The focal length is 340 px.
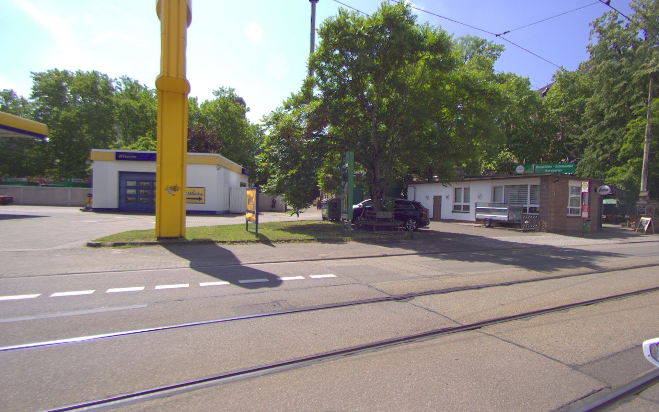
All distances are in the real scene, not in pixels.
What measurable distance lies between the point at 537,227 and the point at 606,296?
16915mm

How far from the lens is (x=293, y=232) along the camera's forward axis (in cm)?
1272

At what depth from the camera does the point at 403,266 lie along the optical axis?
26.9 ft

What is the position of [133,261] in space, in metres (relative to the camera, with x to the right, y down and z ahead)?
(-4.66, 1.20, 7.92)

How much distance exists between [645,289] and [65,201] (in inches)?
1852

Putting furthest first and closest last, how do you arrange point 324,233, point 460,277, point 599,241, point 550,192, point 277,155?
point 550,192 → point 599,241 → point 277,155 → point 324,233 → point 460,277

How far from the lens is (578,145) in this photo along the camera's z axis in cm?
4704

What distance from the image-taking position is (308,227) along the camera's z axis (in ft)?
48.3

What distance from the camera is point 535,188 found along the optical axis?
21559mm

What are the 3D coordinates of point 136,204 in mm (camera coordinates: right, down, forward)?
(-14880, -261, 25758)

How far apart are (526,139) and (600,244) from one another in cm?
4173

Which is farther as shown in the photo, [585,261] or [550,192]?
[550,192]

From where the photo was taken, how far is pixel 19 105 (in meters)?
47.7

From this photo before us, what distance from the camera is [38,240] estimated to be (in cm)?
1046

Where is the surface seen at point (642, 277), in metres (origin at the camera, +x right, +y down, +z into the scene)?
(7.07, 1.51, 7.70)

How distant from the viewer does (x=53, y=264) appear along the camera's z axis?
7400 mm

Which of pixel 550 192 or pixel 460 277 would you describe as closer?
pixel 460 277

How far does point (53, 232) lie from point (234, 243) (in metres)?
6.99

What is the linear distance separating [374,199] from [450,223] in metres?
8.48

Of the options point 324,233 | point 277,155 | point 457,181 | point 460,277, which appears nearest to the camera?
point 460,277

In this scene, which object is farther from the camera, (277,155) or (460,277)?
(277,155)

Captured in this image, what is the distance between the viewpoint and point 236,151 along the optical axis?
48.2 m

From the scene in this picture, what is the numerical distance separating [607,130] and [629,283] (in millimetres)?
37039
